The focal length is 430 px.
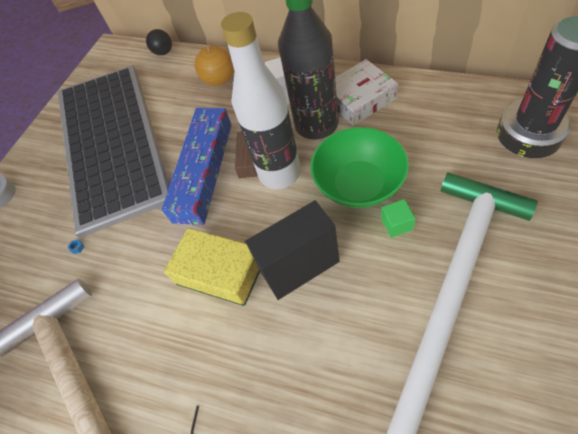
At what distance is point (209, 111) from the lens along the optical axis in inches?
24.72

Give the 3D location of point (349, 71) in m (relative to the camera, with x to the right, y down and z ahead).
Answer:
(0.091, -0.218, 0.637)

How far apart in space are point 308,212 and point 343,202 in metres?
0.074

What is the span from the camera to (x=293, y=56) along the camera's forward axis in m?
0.502

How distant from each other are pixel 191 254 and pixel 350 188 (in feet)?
0.716

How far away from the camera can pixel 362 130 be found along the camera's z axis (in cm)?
56.5

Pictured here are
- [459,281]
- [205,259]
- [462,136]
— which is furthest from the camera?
[462,136]

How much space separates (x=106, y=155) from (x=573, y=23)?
61.0 cm

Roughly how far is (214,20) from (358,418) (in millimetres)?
667

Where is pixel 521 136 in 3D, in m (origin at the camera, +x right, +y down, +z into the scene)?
(0.297, -0.103, 0.525)

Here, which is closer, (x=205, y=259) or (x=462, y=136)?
(x=205, y=259)

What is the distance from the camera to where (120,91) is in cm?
70.9

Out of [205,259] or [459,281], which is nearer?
[459,281]

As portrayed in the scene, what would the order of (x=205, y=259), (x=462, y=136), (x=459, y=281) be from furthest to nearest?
1. (x=462, y=136)
2. (x=205, y=259)
3. (x=459, y=281)

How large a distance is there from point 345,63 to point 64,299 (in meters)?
0.524

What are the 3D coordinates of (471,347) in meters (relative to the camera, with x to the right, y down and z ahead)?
(0.193, 0.138, 0.439)

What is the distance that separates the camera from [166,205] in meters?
0.552

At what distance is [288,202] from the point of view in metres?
0.570

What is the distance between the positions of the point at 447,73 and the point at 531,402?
0.473 m

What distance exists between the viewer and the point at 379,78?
62.1cm

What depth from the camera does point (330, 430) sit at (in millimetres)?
422

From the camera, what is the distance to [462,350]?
439 mm
